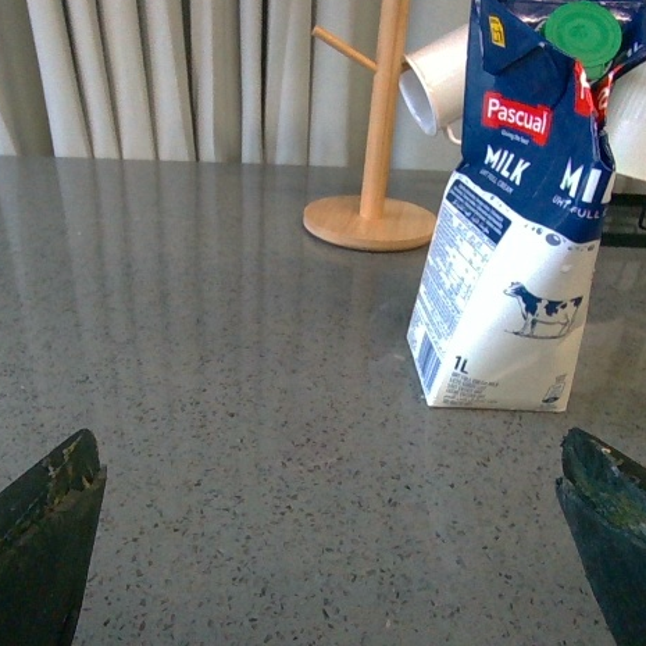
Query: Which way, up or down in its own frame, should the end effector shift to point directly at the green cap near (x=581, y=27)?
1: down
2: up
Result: 2
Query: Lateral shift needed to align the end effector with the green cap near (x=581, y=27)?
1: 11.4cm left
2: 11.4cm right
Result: 2
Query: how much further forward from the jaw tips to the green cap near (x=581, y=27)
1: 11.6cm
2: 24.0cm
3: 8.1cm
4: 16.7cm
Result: 4
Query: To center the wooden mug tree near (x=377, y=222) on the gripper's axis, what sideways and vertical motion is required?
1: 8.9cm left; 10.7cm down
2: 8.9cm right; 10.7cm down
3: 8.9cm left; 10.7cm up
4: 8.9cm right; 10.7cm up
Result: 2
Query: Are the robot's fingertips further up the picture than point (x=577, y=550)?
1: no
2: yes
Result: 2
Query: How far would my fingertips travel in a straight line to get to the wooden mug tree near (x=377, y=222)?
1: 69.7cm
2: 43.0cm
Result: 2
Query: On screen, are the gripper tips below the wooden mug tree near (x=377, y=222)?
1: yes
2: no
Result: 1
